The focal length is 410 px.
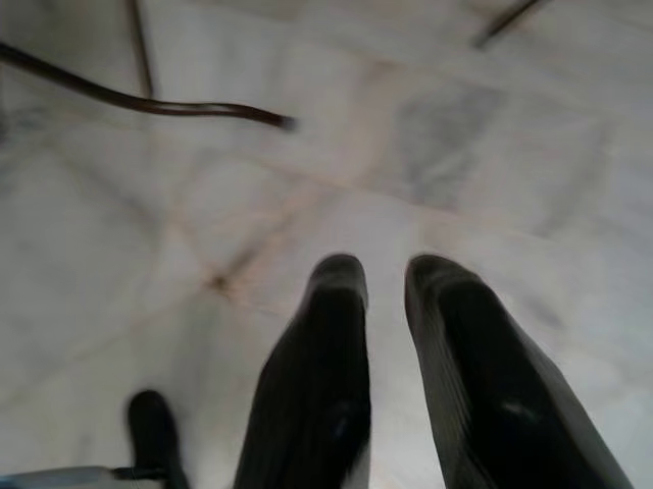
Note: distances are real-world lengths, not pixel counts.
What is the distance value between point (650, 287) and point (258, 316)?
2.135ft

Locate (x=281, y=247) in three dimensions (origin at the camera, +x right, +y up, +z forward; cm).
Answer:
(-8.0, -1.0, 70.4)

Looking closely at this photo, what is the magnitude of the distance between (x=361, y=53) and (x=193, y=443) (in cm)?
75.2

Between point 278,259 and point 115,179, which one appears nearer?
point 278,259

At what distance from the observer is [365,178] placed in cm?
74.2

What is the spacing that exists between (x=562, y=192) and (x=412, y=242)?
0.302 meters

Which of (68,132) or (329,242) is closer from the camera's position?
(329,242)

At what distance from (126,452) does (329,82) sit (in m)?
0.729

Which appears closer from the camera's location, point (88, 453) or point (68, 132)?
point (88, 453)

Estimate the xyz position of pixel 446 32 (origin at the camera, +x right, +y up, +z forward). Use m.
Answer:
(0.232, 0.411, 0.802)

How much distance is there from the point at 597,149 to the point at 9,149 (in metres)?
1.151

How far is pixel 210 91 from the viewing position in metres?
0.807

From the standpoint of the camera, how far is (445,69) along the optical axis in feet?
2.580

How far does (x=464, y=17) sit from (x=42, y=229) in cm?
92.7

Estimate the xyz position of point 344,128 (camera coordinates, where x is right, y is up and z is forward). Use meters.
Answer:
(0.030, 0.211, 0.771)

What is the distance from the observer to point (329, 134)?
77.1 cm

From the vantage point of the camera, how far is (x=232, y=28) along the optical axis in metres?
0.833

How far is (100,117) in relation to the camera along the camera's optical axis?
2.712 feet

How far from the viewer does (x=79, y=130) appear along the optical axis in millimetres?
826

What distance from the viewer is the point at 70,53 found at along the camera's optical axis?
861mm

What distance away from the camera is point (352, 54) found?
80.3 centimetres
